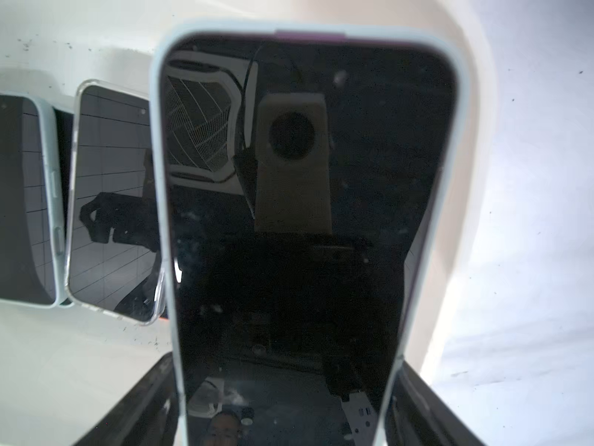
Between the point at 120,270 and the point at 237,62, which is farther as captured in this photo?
the point at 120,270

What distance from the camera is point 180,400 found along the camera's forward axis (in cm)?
8.5

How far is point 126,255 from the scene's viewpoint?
0.574 feet

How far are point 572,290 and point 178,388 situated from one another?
304 millimetres

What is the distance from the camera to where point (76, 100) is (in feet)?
0.524

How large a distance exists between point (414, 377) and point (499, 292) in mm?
191

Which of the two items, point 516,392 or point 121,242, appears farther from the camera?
point 516,392

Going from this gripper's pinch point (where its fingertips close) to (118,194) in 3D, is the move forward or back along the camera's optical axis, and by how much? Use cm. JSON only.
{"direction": "forward", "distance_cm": 7.5}

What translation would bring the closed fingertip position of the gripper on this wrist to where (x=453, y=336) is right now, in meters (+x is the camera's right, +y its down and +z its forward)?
(0.141, 0.041, 0.132)

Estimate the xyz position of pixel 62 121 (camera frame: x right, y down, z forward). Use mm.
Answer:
(-169, -68, 169)

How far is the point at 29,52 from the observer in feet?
0.555

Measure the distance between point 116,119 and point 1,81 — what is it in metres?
0.105

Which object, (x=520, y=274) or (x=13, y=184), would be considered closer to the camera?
(x=13, y=184)

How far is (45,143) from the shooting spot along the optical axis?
6.48 inches

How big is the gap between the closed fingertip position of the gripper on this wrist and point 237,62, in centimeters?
9.4

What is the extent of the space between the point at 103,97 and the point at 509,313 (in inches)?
13.88

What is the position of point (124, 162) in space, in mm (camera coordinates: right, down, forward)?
(-121, -39, 167)

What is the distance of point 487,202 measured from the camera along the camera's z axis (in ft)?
0.680

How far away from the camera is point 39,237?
0.575ft

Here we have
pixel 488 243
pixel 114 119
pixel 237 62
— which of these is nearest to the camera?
pixel 237 62

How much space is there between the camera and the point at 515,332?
228 mm

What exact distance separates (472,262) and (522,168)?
0.252 feet

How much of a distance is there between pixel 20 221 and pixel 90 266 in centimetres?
6.2

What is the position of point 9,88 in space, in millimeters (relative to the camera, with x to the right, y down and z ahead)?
(-218, -95, 175)

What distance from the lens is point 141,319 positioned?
0.598 ft

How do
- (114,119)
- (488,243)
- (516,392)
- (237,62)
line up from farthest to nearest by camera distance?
(516,392), (488,243), (114,119), (237,62)

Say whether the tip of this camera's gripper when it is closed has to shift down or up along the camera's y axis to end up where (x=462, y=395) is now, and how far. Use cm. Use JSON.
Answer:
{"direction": "down", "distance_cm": 9.6}
